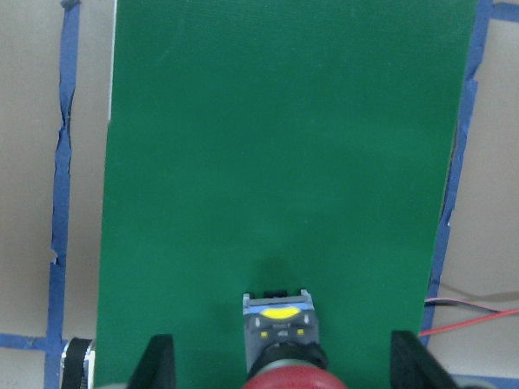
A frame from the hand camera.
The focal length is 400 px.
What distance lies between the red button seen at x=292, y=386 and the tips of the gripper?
Approx. 0.024 metres.
